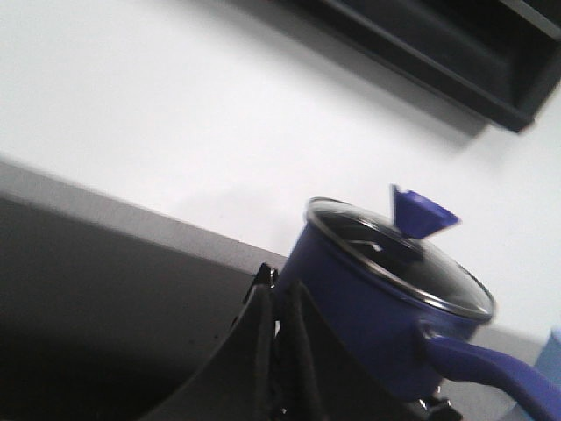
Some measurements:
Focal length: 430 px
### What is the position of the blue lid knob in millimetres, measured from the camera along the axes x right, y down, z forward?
107, 20, 334

